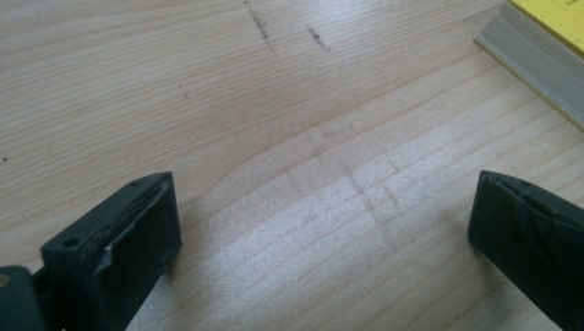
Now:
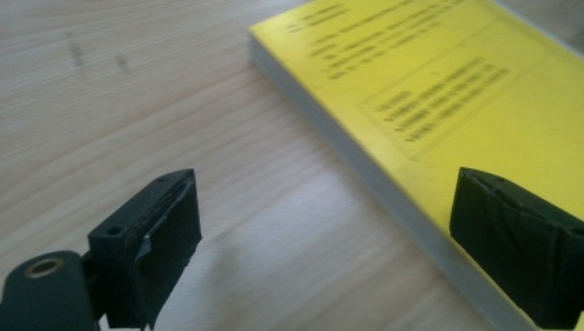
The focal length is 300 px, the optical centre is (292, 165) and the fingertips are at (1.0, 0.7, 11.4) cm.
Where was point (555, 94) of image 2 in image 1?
out of view
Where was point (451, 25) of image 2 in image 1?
out of view
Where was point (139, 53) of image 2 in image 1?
[334, 26]
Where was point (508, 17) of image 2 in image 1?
out of view
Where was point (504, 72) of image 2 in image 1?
out of view
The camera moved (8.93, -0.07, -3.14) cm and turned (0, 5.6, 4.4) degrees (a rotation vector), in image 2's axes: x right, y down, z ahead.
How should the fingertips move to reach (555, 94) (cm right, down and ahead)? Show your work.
In image 1: out of view, so can't triangulate
Depth by eye ≈ 14.7 cm
Right of the camera = (x - centre x) × depth / focal length = (555 - 292) × 14.7 / 300 = 12.9 cm
Down from the camera = (y - centre y) × depth / focal length = (94 - 165) × 14.7 / 300 = -3.5 cm
Offset = (right, down, depth) - fingertips = (12.9, -3.5, 14.7) - (1.0, 0.7, 11.4) = (11.9, -4.2, 3.3) cm
If I closed now, would that point be between the fingertips? no
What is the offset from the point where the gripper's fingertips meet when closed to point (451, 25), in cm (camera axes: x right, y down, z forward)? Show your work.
In image 1: out of view, so can't triangulate
Depth by eye ≈ 16.6 cm
Right of the camera = (x - centre x) × depth / focal length = (451 - 292) × 16.6 / 300 = 8.8 cm
Down from the camera = (y - centre y) × depth / focal length = (25 - 165) × 16.6 / 300 = -7.7 cm
Offset = (right, down, depth) - fingertips = (8.8, -7.7, 16.6) - (1.0, 0.7, 11.4) = (7.8, -8.4, 5.2) cm
If I closed now, would that point be between the fingertips? no
